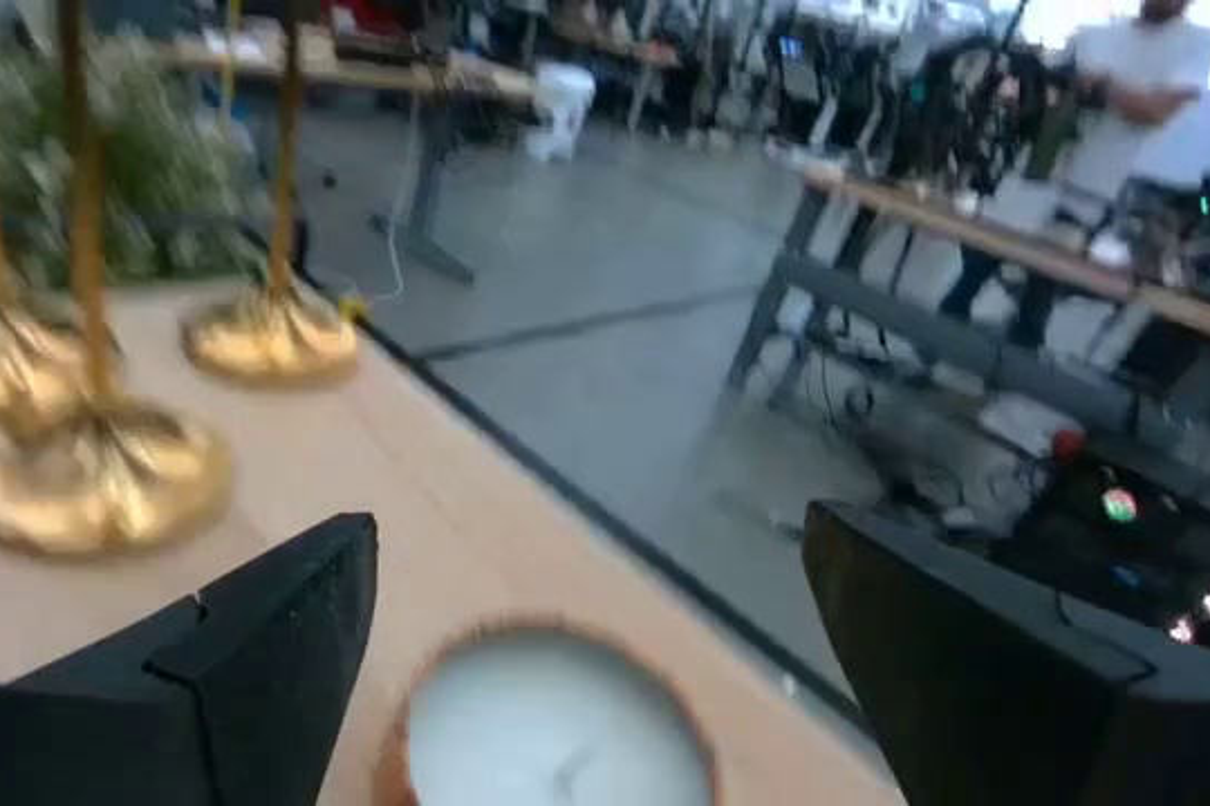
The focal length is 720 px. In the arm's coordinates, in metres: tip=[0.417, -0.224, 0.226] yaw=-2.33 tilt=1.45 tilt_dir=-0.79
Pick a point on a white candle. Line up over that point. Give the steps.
White candle: at (552, 728)
Going straight down, the gripper lands at: (531, 724)
Error right in the picture: about 0.004 m
Error up in the picture: about 0.001 m
Picture right, in the arm's axes = (cos(yaw), sin(yaw)) = (cos(-2.33), sin(-2.33)) = (-0.688, -0.725)
Picture up, in the arm's axes = (-sin(yaw), cos(yaw)) = (0.725, -0.688)
Move = error right * picture right + error up * picture up = 0.004 * (-0.688, -0.725) + 0.001 * (0.725, -0.688) = (-0.002, -0.004) m
New position = tip + move = (0.417, -0.224) + (-0.002, -0.004) = (0.415, -0.228) m
Length of the move = sqrt((-0.002)^2 + (-0.004)^2) = 0.004 m
Lined up already (within 0.02 m)? 0.004 < 0.02, so yes
